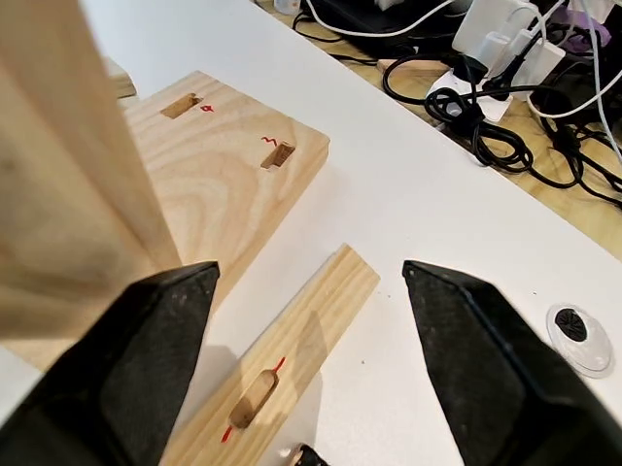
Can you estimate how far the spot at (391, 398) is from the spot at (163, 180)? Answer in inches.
7.6 in

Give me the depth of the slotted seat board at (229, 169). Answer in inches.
7.9 in

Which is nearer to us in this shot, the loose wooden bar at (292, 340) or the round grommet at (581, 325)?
The loose wooden bar

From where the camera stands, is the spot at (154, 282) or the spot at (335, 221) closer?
The spot at (154, 282)

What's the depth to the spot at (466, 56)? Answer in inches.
15.1 in

